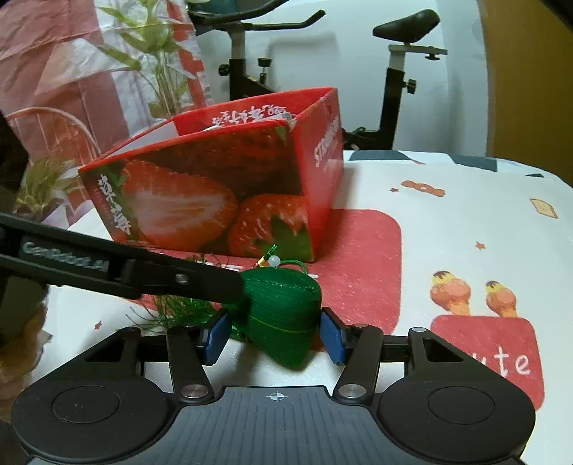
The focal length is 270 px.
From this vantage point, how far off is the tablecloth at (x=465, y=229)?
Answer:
about 220 mm
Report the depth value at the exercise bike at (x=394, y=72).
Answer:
about 647 mm
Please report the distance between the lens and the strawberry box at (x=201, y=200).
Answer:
about 227 mm
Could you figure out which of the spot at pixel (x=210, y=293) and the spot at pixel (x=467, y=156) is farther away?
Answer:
the spot at pixel (x=467, y=156)
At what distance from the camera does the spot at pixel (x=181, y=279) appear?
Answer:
about 111 mm
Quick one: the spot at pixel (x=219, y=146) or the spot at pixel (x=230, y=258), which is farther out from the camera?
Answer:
the spot at pixel (x=230, y=258)
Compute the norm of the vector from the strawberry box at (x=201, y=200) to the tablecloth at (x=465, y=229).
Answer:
about 259 mm
